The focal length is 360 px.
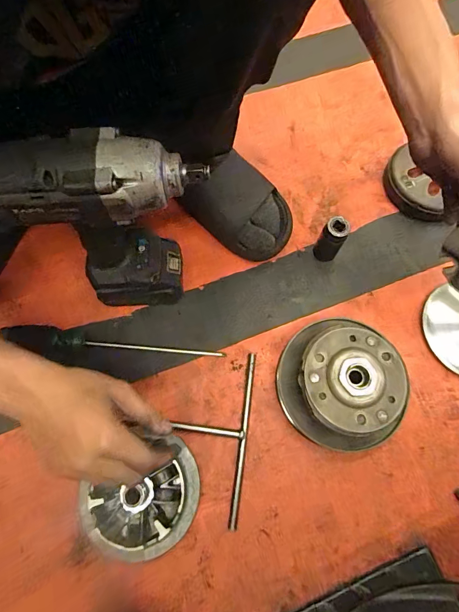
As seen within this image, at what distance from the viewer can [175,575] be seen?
41.5cm

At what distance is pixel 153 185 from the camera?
0.894ft

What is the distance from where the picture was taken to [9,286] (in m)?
0.505

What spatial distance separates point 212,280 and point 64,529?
342mm

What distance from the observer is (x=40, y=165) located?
26.5 cm

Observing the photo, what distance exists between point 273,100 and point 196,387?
1.621 feet

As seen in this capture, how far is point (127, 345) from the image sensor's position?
0.485 meters

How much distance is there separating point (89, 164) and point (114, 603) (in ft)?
1.448

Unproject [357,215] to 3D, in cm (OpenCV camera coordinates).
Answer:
(19.9, -14.2, 54.6)

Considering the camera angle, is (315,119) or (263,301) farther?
(315,119)

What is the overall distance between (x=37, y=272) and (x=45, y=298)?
0.133 ft

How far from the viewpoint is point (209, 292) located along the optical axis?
0.510 metres

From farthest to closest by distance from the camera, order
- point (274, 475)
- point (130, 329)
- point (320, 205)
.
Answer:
point (320, 205)
point (130, 329)
point (274, 475)

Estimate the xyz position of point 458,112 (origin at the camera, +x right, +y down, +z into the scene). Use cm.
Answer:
(19.4, -16.5, 29.0)

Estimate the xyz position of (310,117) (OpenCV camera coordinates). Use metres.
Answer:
(0.141, -0.328, 0.597)

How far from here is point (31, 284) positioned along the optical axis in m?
0.509

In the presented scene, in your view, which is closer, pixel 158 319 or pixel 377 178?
pixel 158 319

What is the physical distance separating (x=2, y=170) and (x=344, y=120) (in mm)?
543

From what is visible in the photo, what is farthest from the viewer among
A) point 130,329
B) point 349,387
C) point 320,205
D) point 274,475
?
point 320,205

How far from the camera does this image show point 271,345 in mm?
490

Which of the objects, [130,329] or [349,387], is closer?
[349,387]

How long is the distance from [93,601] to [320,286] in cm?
45.2

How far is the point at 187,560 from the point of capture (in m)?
0.419
